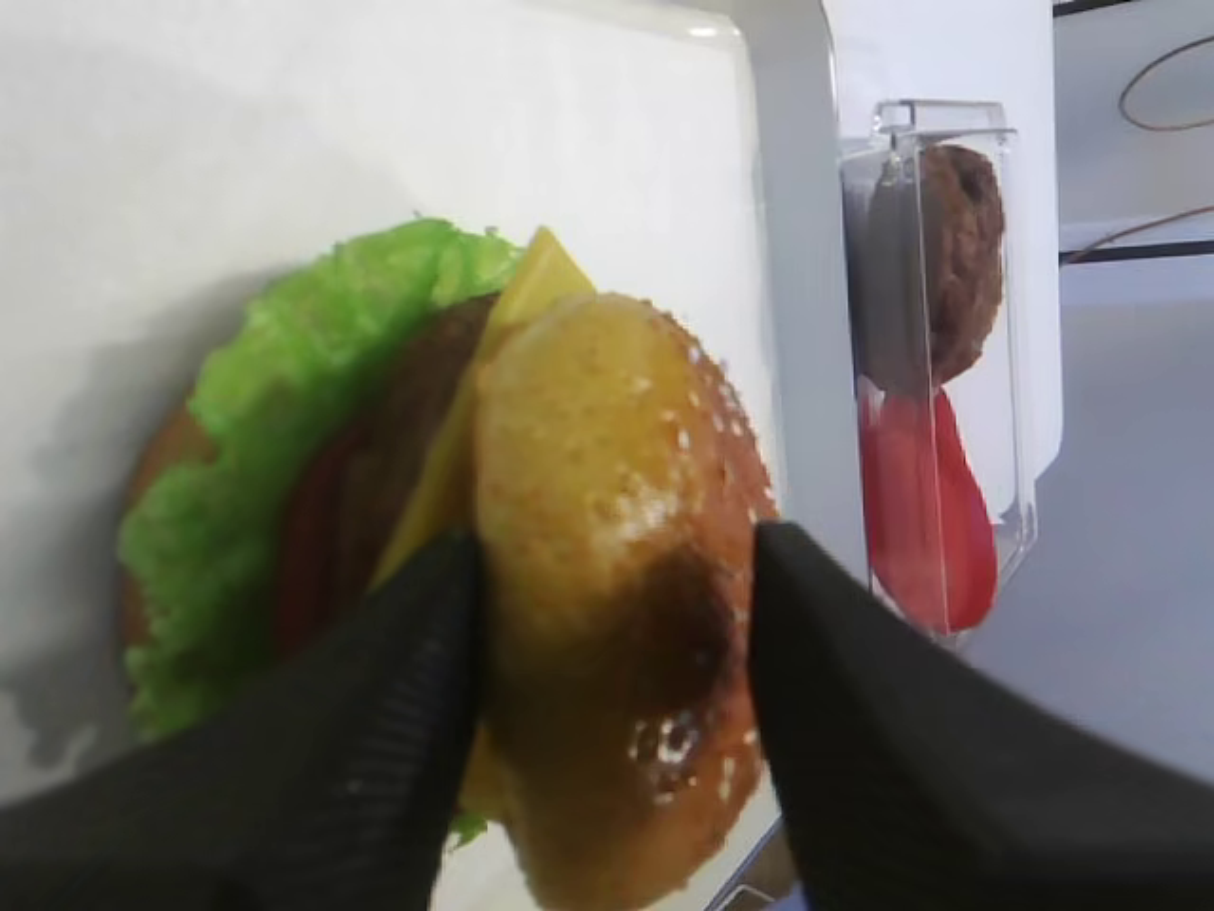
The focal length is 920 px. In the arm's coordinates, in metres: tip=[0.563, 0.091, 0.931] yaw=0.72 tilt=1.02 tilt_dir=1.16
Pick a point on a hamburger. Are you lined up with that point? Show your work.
Hamburger: at (571, 572)
Where the gripper would land if lowered straight down: (617, 625)
Gap right in the picture ~ -0.018 m
Gap up in the picture ~ 0.010 m
Picture right, in the arm's axes = (cos(yaw), sin(yaw)) = (cos(0.72), sin(0.72)) = (0.752, 0.659)
Picture up, in the arm's axes = (-sin(yaw), cos(yaw)) = (-0.659, 0.752)
Move = gap right * picture right + gap up * picture up = -0.018 * (0.752, 0.659) + 0.010 * (-0.659, 0.752) = (-0.020, -0.004) m
New position = tip + move = (0.563, 0.091) + (-0.020, -0.004) = (0.543, 0.087) m
Distance to move = sqrt((-0.020)**2 + (-0.004)**2) = 0.02040 m
Lined up (within 0.02 m)? 0.02040 >= 0.02, so no
